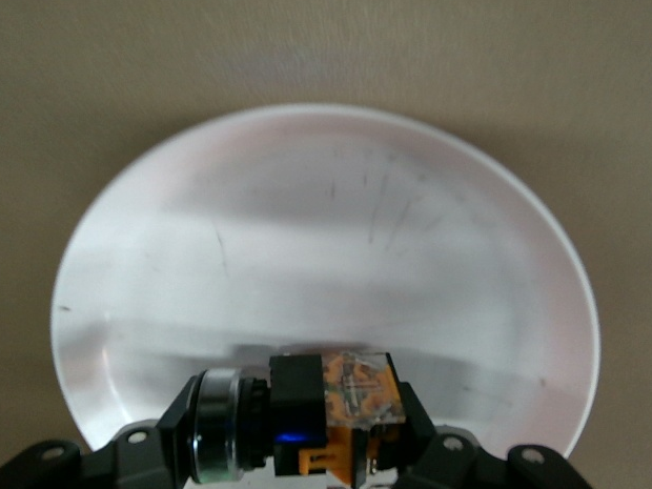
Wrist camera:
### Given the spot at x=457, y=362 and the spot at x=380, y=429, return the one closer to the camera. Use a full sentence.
Of the spot at x=457, y=362 and the spot at x=380, y=429, the lower depth value goes to the spot at x=380, y=429.

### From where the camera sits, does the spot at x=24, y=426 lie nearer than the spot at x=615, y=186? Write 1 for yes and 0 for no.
0

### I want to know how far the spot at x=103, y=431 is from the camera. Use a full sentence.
The camera sees the spot at x=103, y=431 at a depth of 153 millimetres.

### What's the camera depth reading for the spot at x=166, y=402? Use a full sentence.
The spot at x=166, y=402 has a depth from the camera of 159 millimetres.

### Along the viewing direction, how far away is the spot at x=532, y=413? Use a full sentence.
The camera sees the spot at x=532, y=413 at a depth of 145 millimetres.

